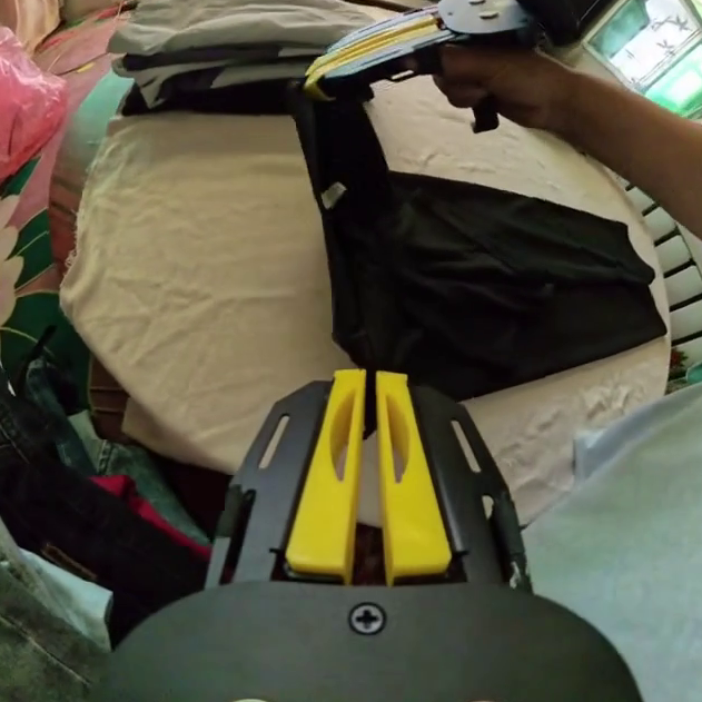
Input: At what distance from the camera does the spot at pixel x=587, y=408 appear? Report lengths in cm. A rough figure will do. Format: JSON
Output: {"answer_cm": 34}
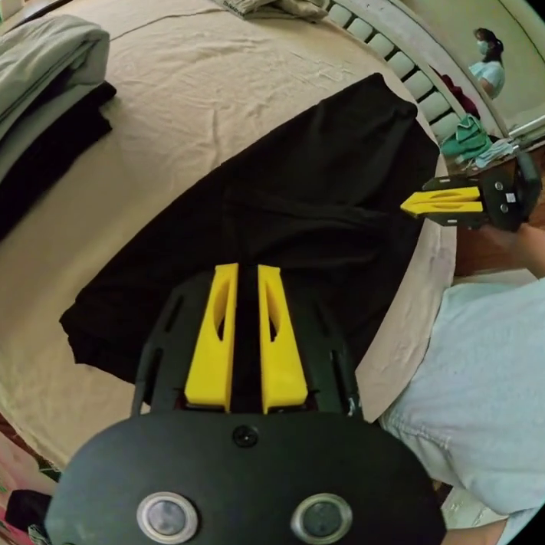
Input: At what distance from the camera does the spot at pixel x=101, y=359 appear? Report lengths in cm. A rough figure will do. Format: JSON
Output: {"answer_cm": 15}
